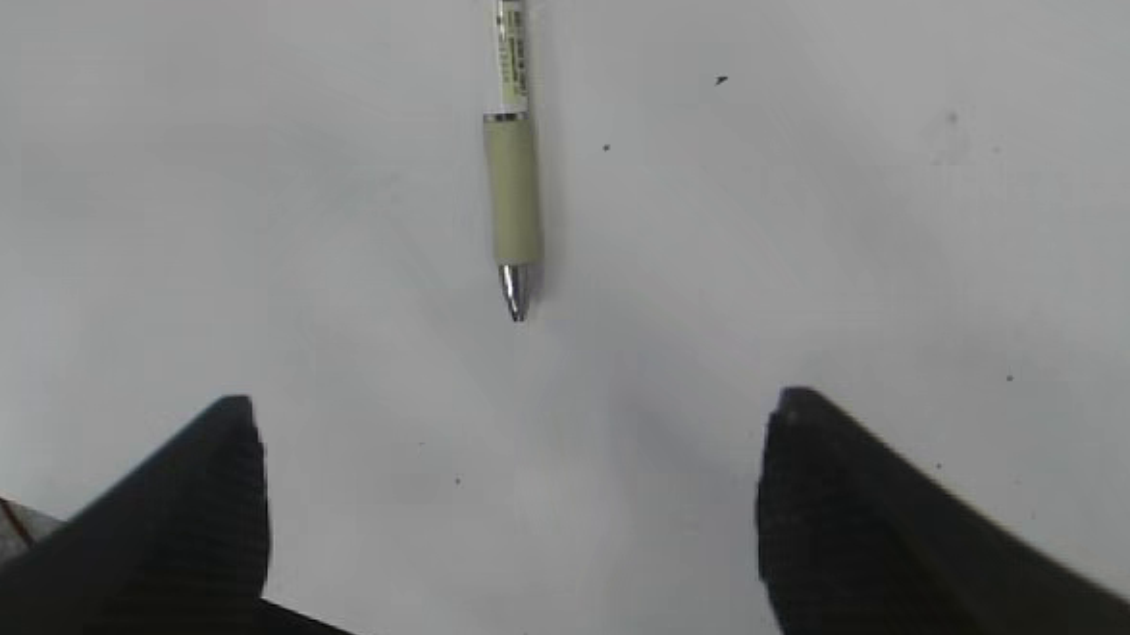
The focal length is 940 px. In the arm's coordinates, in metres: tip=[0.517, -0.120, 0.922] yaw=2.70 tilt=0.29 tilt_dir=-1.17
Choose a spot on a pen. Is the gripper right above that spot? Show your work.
Pen: at (507, 170)
Going straight down, the gripper lands at: (608, 199)
Gap right in the picture ≈ -0.025 m
Gap up in the picture ≈ 0.009 m
Picture right, in the arm's axes = (cos(yaw), sin(yaw)) = (cos(2.70), sin(2.70)) = (-0.904, 0.427)
Picture up, in the arm's axes = (-sin(yaw), cos(yaw)) = (-0.427, -0.904)
Move = gap right × picture right + gap up × picture up = -0.025 × (-0.904, 0.427) + 0.009 × (-0.427, -0.904) = (0.019, -0.019) m
Target = tip + move = (0.517, -0.120) + (0.019, -0.019) = (0.536, -0.139) m
Distance to move = √(0.019² + (-0.019)²) = 0.027 m
Lined up (within 0.02 m)? 0.027 ≥ 0.02, so no
